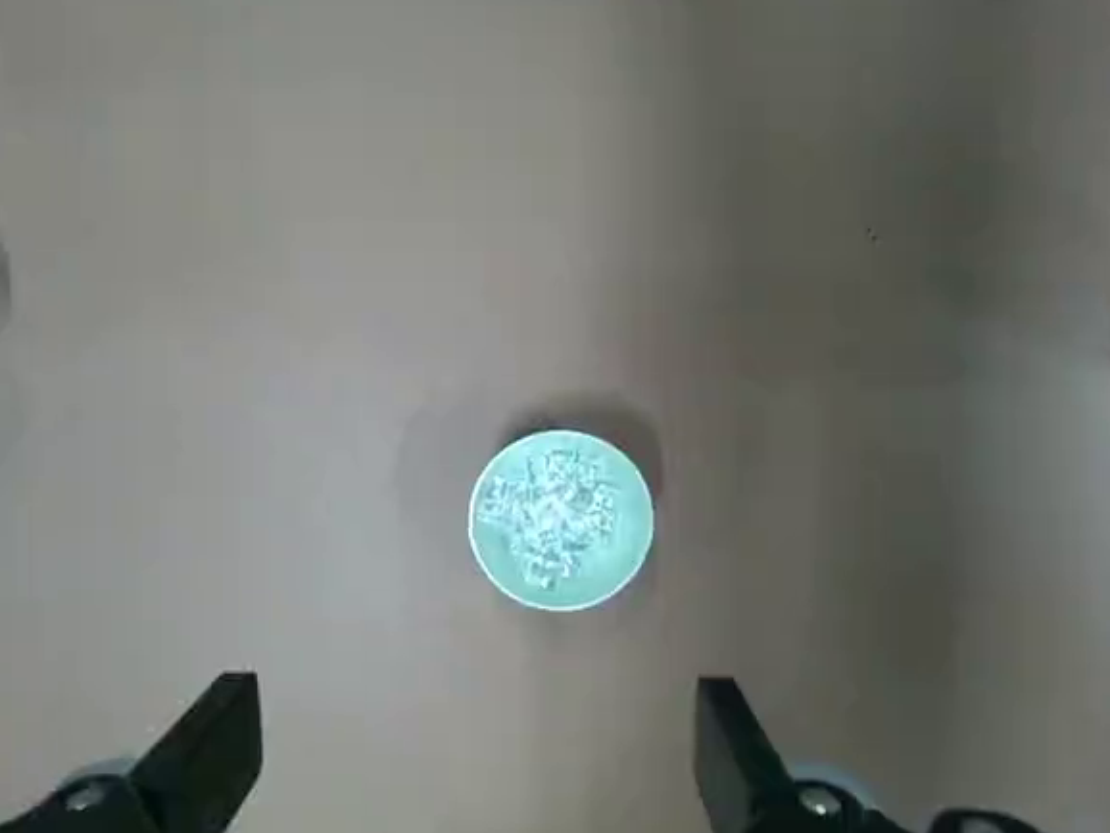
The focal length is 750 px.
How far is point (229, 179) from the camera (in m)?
0.557
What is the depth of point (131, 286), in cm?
56.8
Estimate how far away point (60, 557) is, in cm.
60.1
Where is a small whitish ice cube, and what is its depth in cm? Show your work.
Pixel: (554, 511)
Endpoints: (508, 546), (602, 475)
Size in the image = sqrt((602 - 508)^2 + (546 - 475)^2) = 118 px
Actual size: about 9.0 cm
Depth = focal length * actual size / size in the image = 750 * 9.0 / 118 = 57.2 cm
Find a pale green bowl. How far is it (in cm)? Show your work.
Pixel: (609, 565)
Endpoints: (469, 521), (653, 521)
Size in the image = 653 - 469 = 184 px
Actual size: about 13.7 cm
Depth = focal length * actual size / size in the image = 750 * 13.7 / 184 = 55.8 cm
